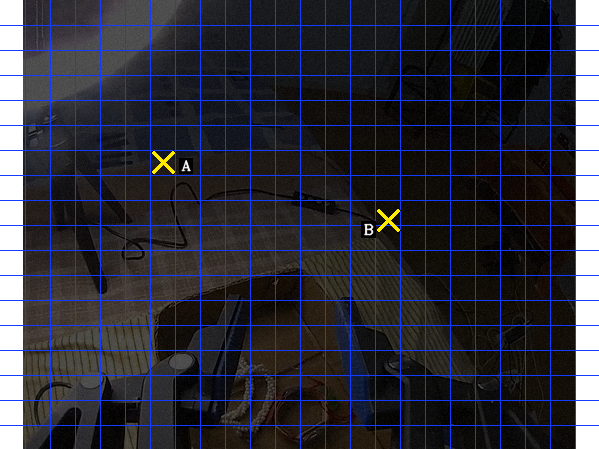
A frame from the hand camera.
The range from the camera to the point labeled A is 46.4 cm.
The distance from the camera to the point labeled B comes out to 107.5 cm.
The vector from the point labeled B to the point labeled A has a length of 82.8 cm.
